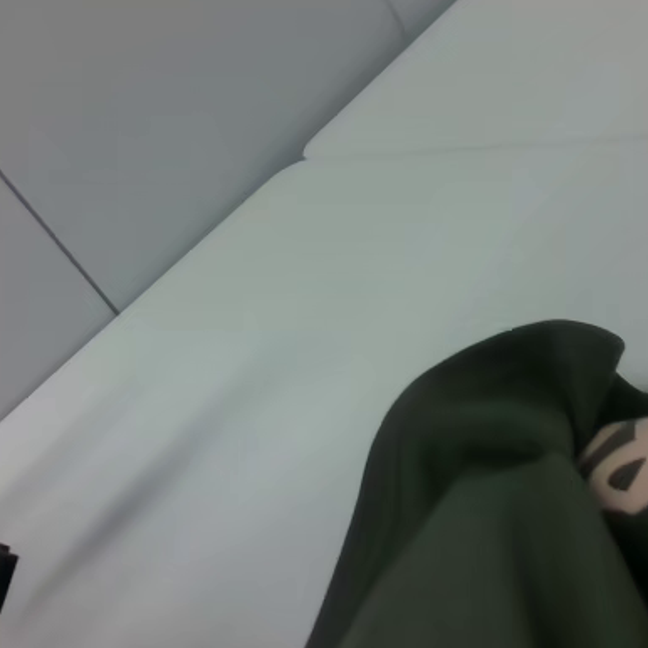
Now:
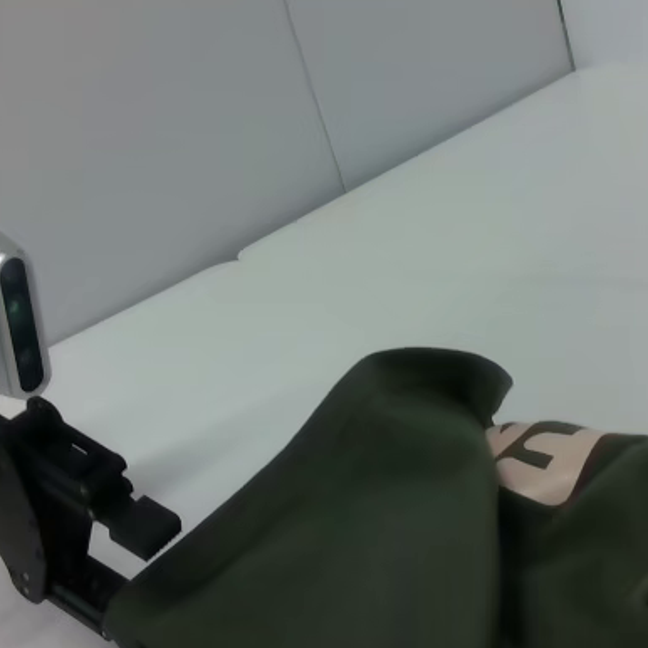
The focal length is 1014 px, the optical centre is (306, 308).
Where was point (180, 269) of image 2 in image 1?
[243, 183]
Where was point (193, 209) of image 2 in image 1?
[241, 111]
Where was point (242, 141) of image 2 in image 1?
[277, 17]
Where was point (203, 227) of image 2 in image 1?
[257, 129]
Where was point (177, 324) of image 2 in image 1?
[252, 261]
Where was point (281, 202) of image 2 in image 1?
[337, 74]
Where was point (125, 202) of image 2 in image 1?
[163, 126]
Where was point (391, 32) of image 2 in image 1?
out of view
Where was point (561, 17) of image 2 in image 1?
out of view
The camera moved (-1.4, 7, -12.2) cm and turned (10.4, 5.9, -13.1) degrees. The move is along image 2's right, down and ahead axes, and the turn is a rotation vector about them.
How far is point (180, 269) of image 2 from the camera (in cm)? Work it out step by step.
In image 1: (243, 183)
Lens distortion: small
Without the rotation = (243, 183) rotated by (-10.4, -5.9, 13.1) degrees = (148, 343)
Disparity in y = 343 − 269 = 74 px
Pixels from centre = 343 − 308 = 35 px
Depth = (focal length × move down − pixels from centre × move ahead) / disparity = (1014 × 7 − 35 × (-12.2)) / 74 = (7098 − (-427)) / 74 = 7525 / 74 = 101.7 cm
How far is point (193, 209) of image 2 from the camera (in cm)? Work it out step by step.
In image 1: (241, 111)
Lens distortion: small
Without the rotation = (241, 111) rotated by (-10.4, -5.9, 13.1) degrees = (163, 274)
Disparity in y = 274 − 209 = 65 px
Pixels from centre = 274 − 308 = -34 px
Depth = (focal length × move down − pixels from centre × move ahead) / disparity = (1014 × 7 − (-34) × (-12.2)) / 65 = (7098 − 414.8) / 65 = 6683.2 / 65 = 102.8 cm
